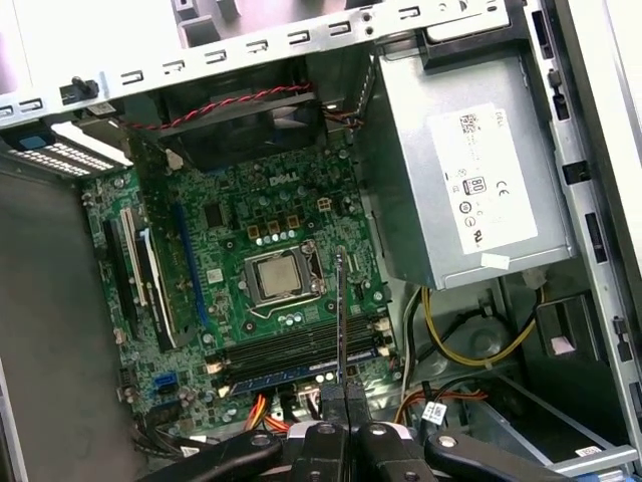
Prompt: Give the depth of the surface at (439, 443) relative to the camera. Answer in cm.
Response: 10.3 centimetres

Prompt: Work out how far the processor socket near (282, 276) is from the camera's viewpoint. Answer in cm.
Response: 34.9 centimetres

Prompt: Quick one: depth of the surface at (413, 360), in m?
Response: 0.348 metres

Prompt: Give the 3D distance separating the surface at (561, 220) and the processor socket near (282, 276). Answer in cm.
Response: 21.5 centimetres

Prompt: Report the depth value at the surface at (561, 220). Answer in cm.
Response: 21.5 centimetres

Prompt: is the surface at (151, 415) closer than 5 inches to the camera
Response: no

